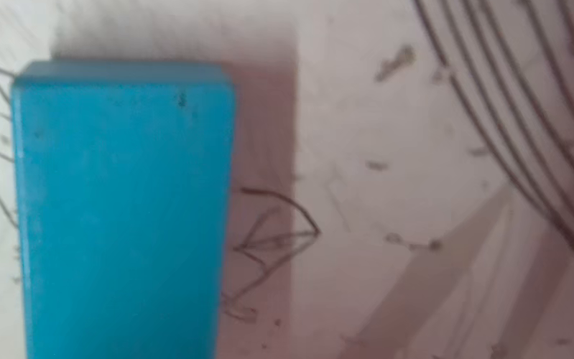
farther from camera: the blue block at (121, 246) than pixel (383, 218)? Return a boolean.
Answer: False
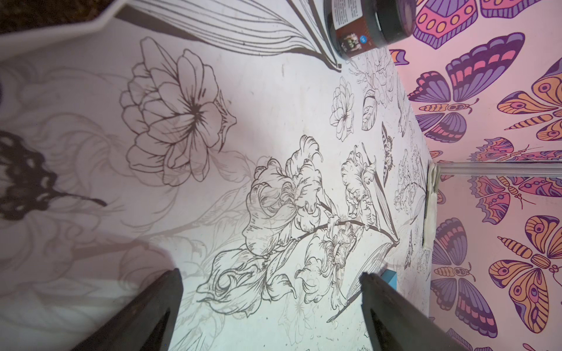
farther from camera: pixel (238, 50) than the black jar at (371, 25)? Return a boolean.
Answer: False
